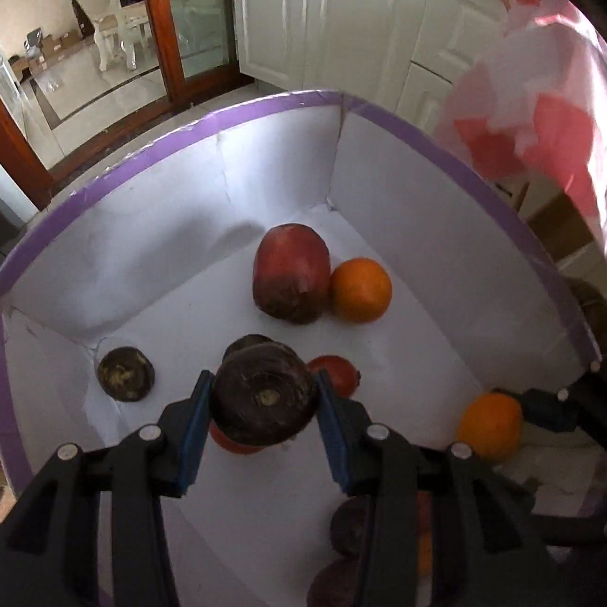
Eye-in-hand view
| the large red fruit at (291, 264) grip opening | 5.2 cm |
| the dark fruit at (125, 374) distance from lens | 18.0 cm |
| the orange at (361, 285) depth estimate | 18.5 cm |
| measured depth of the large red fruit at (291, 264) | 18.2 cm |
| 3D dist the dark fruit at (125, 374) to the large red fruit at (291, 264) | 13.6 cm |
